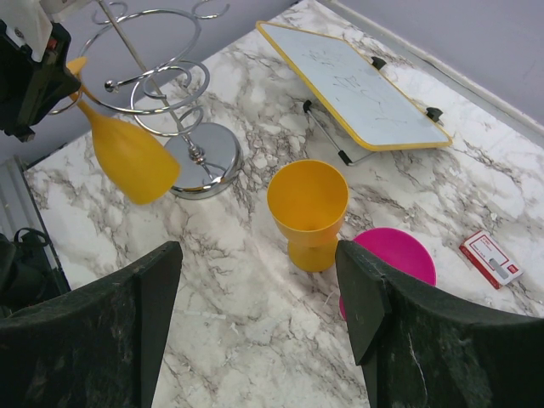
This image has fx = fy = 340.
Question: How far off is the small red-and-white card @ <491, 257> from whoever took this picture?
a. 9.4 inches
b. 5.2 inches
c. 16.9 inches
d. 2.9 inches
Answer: c

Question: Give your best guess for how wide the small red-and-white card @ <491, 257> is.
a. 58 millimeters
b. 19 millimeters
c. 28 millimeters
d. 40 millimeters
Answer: d

